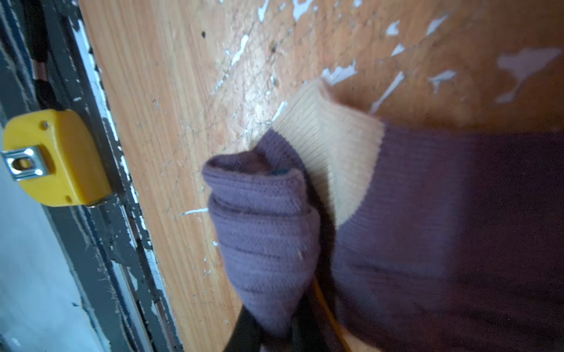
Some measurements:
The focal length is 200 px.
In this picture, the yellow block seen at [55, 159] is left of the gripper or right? Left
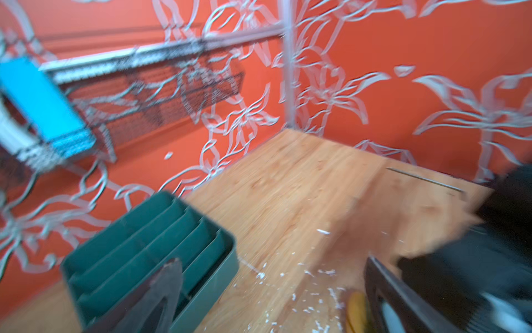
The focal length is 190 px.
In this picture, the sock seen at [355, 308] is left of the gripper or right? Right
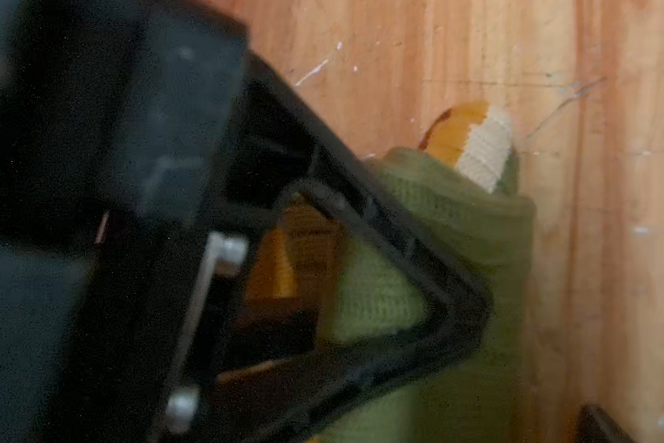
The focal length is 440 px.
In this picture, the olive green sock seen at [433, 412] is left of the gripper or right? Right
